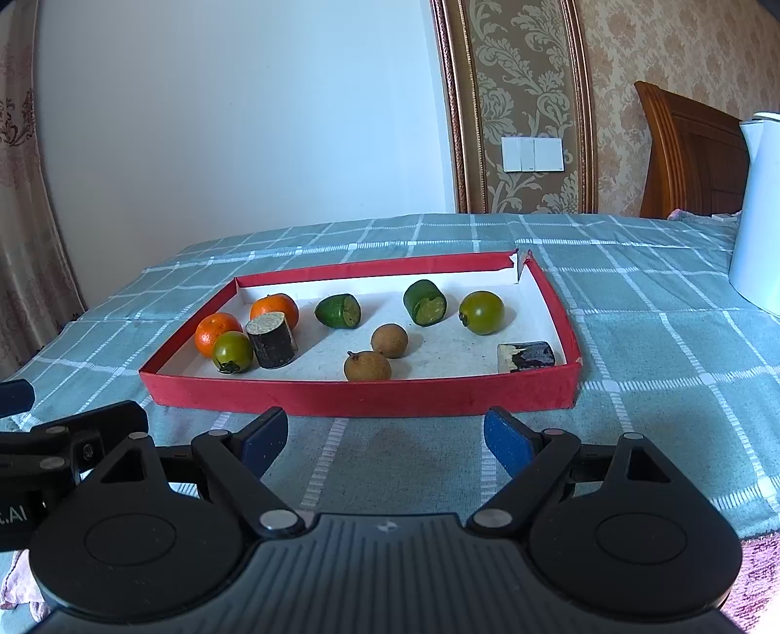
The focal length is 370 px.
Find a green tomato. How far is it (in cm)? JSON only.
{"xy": [480, 311], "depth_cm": 27.4}
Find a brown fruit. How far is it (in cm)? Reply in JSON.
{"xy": [388, 340], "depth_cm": 26.7}
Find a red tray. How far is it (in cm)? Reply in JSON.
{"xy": [545, 388], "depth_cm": 19.5}
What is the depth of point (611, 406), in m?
0.198
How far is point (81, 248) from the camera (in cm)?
85.6
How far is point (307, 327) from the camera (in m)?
0.333
